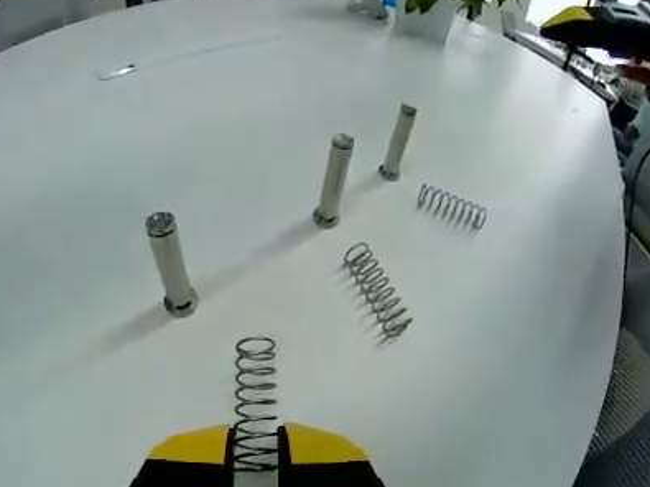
Operator: For this image, determine the depth of the surface at (x=377, y=282). (Unit: millimeters) A rough figure will do.
Robot: Depth: 191 millimeters.
Operator: Can you see whether the surface at (x=259, y=354) or the surface at (x=459, y=287) is farther from the camera?
Robot: The surface at (x=459, y=287), it's more distant.
Operator: Is the surface at (x=366, y=38) further back in the scene than the surface at (x=198, y=295)?
Robot: yes
Operator: What is the distance between the surface at (x=198, y=295) and the surface at (x=459, y=287), measured point to point (millimeters)? A rough figure will do.
Robot: Looks like 151 millimeters.
Operator: Give the depth of the surface at (x=509, y=412) relative to the camera. (Unit: millimeters) A rough figure will do.
Robot: 151 millimeters.
Operator: Find the depth of the surface at (x=445, y=351). (Unit: millimeters) A rough figure will do.
Robot: The camera is 169 millimeters from the surface at (x=445, y=351).
Operator: What's the distance between the surface at (x=509, y=412) and the surface at (x=445, y=351) (millimeters)? A rough figure will do.
Robot: The distance is about 52 millimeters.
